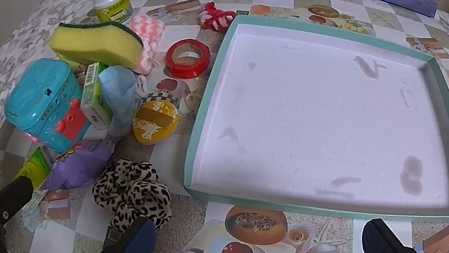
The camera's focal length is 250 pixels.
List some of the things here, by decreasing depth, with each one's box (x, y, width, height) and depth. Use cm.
red tape roll: [165, 39, 45, 40]; 29.8 cm
yellow round container: [133, 99, 46, 45]; 23.1 cm
green white small box: [81, 62, 31, 68]; 21.0 cm
light blue cloth: [98, 66, 39, 71]; 20.1 cm
purple plastic packet: [40, 139, 75, 51]; 18.7 cm
yellow green sponge: [49, 21, 94, 48]; 18.6 cm
leopard print scrunchie: [93, 159, 78, 73]; 17.3 cm

